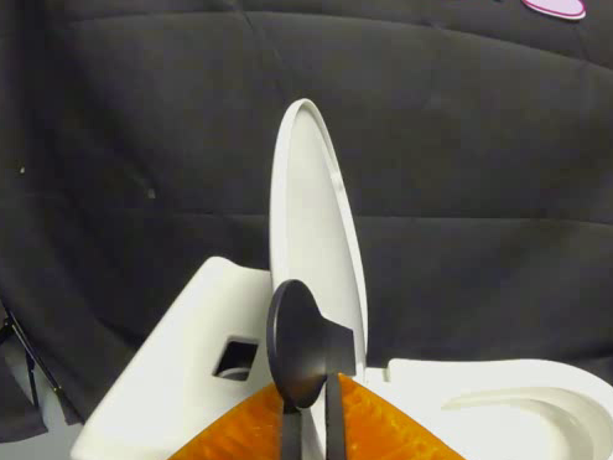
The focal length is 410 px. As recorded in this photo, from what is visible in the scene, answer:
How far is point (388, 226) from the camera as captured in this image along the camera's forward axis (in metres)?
0.720

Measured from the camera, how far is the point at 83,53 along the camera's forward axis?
56.5 centimetres

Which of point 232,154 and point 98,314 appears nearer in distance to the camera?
point 232,154

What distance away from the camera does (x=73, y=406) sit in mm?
1061

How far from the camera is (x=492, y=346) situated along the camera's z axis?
0.865 meters

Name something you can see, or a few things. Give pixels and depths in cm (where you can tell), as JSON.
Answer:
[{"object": "white ceramic toilet", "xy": [549, 427], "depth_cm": 51.4}, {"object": "white oval plastic toilet lid", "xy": [315, 236]}]

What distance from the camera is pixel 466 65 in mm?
612

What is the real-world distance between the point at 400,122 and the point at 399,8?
0.230m

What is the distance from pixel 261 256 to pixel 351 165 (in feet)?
0.792

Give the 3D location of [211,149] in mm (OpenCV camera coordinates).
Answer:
(-159, -152, 649)

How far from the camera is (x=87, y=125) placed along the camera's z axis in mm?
629

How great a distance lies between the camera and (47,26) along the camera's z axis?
538mm

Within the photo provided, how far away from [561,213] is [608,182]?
150mm

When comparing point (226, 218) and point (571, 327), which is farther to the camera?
point (571, 327)

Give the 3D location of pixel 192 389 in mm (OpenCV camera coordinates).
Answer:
(-89, 144, 286)

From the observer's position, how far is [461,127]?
0.655m

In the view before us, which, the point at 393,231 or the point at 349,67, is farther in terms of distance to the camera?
the point at 393,231

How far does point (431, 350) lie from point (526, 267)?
0.984 ft
